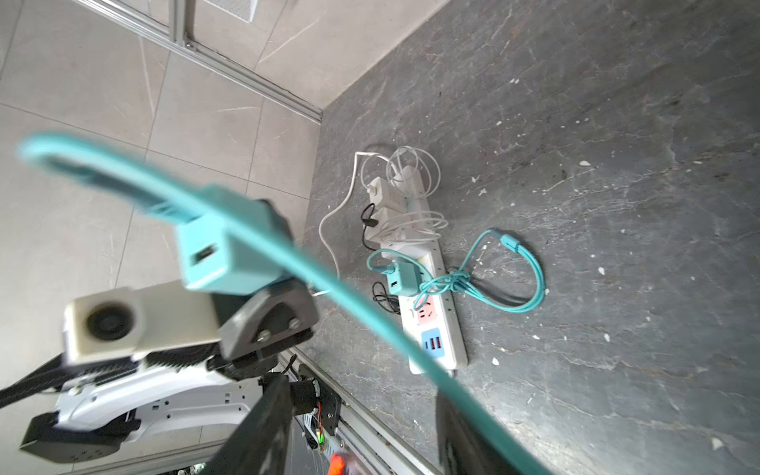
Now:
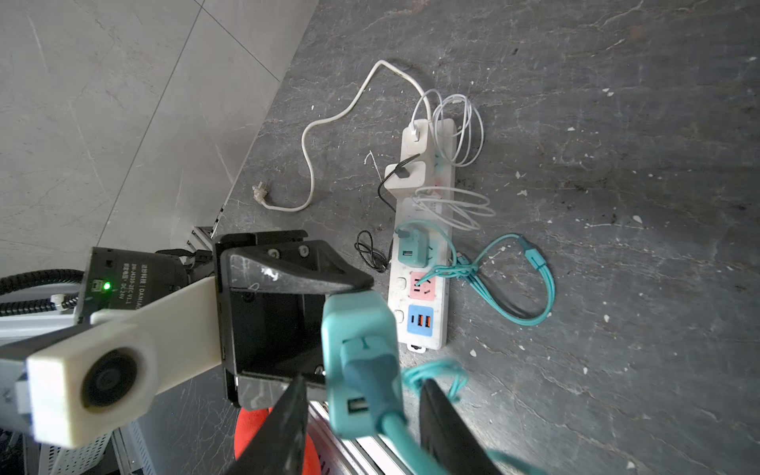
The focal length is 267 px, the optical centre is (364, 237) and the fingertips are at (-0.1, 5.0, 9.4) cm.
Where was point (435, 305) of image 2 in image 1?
[439, 323]
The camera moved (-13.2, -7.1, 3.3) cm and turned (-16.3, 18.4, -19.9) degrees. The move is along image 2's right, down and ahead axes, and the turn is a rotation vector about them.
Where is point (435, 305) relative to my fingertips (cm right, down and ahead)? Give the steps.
Match in image 1: (439, 323)
Lens distortion: small
Without the rotation = (439, 323) rotated by (16.3, -18.4, 19.9) degrees = (333, 248)
Shift in x = 333 − 435 = -102 px
Pixels from centre = 333 − 364 = -31 px
Depth = (focal length × move right − pixels from centre × move ahead) / shift = (267 × (-13.2) − (-31) × 3.3) / (-102) = (-3524.4 − (-102.3)) / (-102) = -3422.1 / (-102) = 33.5 cm
Right of the camera ≈ 9.0 cm
Down from the camera ≈ 8.1 cm
Offset = (right, down, depth) − fingertips = (9.0, 8.1, 33.5) − (-0.1, 5.0, 9.4) = (9.1, 3.1, 24.1) cm
Is that point where the fingertips would close? no
